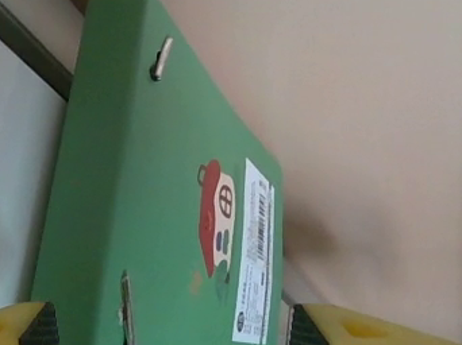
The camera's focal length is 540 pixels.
Q: Suppose scene points in front of the lens get negative z values. Which object's z is the maximum of the two, the green notebook @ (165, 204) or the barcode @ (262, 198)?
A: the green notebook
Q: If the two were slid sideways, each keeping its distance from the camera, until they overlapped in the picture, which of the green notebook @ (165, 204) or the barcode @ (262, 198) would be on top?
A: the green notebook
Q: Scanning the picture left to right like English text, which would you reach first, the barcode @ (262, 198) or the green notebook @ (165, 204)?
A: the green notebook
Q: If the green notebook @ (165, 204) slides left in the image, does the sideways gap between it and the barcode @ (262, 198) get smaller?
A: no
